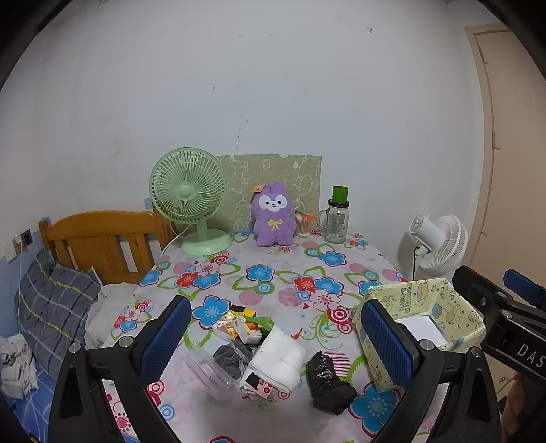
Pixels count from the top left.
In 'from the camera, the green fan at pixel x=189, y=198 is on the ___ of the purple plush at pixel x=273, y=214', which option is incorrect, right or left? right
If the green fan at pixel x=189, y=198 and the purple plush at pixel x=273, y=214 were both pushed leftward across the camera's view, which of the purple plush at pixel x=273, y=214 or the green fan at pixel x=189, y=198 would be in the lead? the green fan
Would shoving the yellow cartoon-print fabric box at pixel x=423, y=310 rightward bring it closer to the middle of the picture? no
